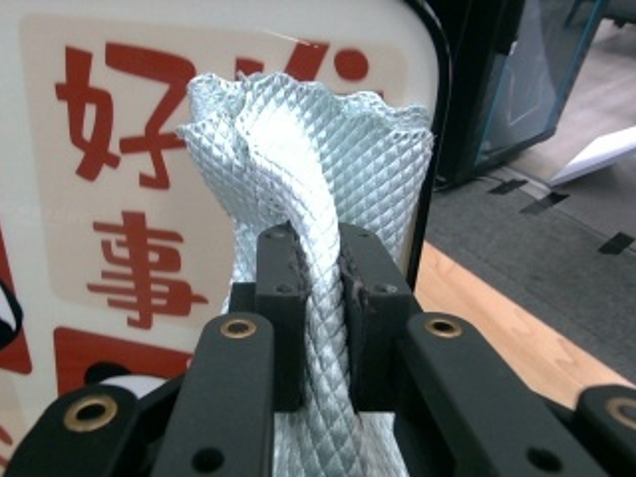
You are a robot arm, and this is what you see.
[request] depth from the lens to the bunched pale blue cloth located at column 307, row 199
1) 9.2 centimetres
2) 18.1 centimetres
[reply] 1
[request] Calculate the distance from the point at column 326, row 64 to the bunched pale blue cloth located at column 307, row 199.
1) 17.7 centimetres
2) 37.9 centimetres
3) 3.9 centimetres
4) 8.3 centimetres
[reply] 3
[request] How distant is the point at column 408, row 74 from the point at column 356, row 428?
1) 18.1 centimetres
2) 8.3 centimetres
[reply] 2
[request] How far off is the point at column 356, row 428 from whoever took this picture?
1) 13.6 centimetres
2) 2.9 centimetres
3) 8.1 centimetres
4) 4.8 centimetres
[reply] 3
